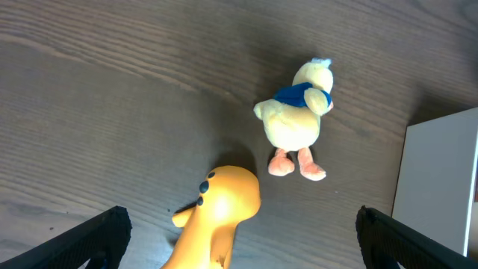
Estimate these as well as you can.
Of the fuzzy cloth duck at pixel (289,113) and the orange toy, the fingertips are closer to the orange toy.
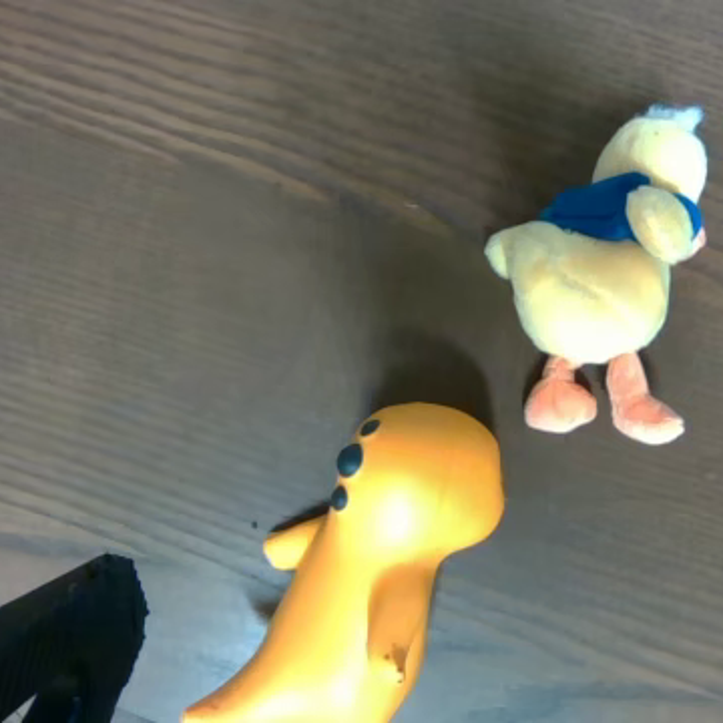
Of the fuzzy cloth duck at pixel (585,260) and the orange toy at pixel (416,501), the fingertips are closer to the orange toy.
